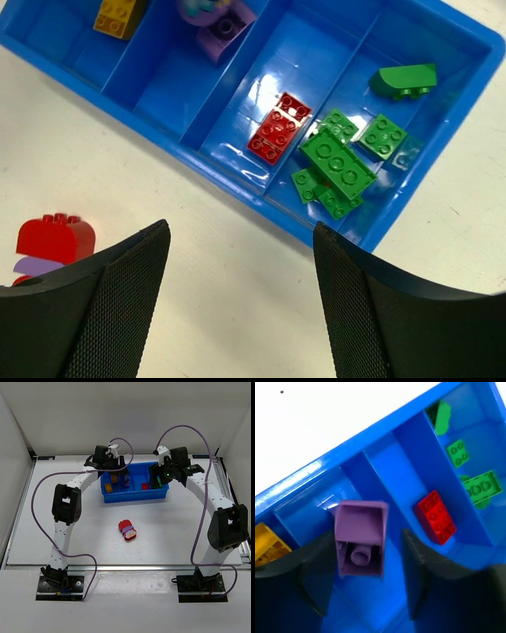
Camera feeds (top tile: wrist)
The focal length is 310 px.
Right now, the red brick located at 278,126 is 16.5 cm from the gripper tips.
